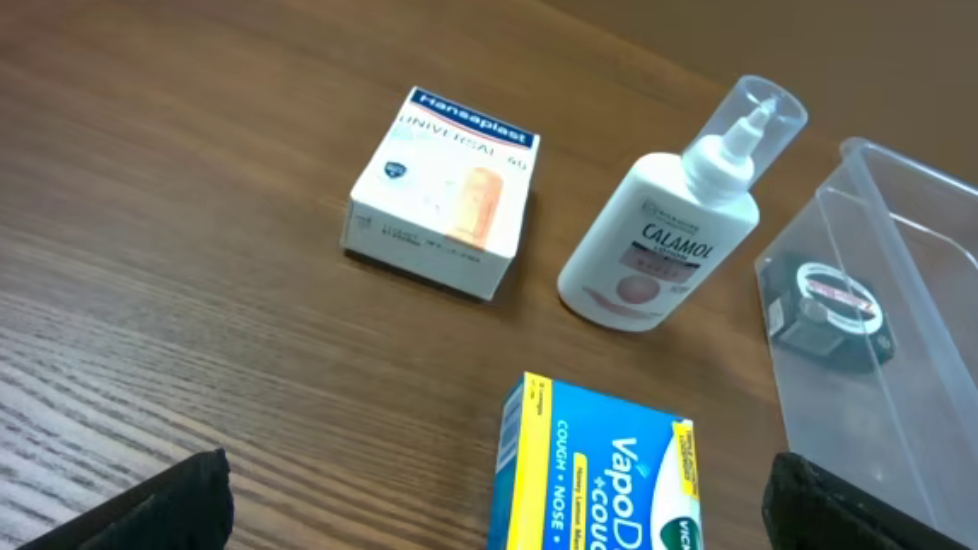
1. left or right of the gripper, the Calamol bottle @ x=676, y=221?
Right
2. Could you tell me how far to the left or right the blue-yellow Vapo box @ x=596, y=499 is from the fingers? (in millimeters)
Right: 36 mm
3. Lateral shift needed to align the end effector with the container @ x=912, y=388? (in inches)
Right: 7 in
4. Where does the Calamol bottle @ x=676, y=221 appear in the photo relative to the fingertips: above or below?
Above
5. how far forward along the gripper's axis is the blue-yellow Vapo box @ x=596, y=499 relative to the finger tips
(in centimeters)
8 cm
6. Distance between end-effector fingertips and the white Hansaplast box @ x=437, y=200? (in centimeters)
19 cm
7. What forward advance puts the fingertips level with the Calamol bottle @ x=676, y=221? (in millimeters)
156 mm
